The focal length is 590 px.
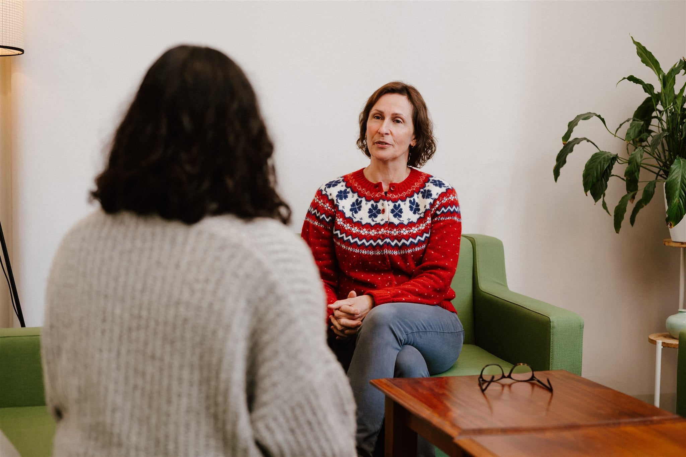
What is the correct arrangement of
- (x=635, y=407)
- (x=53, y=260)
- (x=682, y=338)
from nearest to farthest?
(x=53, y=260), (x=635, y=407), (x=682, y=338)

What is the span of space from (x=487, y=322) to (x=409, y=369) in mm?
661

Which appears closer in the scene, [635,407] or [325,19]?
[635,407]

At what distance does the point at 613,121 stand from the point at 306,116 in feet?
4.84

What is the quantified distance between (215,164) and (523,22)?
2318 mm

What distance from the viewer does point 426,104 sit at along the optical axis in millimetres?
2605

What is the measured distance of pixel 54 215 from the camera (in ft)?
7.32

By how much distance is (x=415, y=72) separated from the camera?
8.46ft

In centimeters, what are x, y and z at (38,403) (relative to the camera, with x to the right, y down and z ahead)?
(-87, 50, 169)

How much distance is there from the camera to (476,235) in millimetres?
2477

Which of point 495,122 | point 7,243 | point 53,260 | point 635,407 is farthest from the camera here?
point 495,122

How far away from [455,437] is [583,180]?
1.71m

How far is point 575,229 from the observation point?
2.83m

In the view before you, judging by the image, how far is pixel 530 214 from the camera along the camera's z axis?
277cm

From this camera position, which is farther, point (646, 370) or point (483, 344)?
point (646, 370)

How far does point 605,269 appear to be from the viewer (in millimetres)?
2879

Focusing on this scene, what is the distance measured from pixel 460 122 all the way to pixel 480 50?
0.33 meters

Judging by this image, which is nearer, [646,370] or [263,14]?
[263,14]

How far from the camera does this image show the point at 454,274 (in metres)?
2.22

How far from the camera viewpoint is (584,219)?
2832 mm

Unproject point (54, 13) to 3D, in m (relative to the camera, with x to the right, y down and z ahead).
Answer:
(-1.07, -0.79, 2.19)

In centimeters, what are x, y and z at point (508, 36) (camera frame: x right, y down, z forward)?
(75, -87, 267)

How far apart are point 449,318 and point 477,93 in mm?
1212
